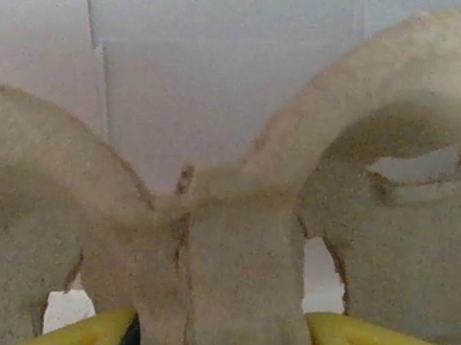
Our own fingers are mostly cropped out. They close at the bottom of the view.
[request] Looking through the gripper camera, what's the vertical distance between the gripper's aim line and the brown pulp cup carrier near (222, 248)? (in inches)
[reply] 1.1 inches up
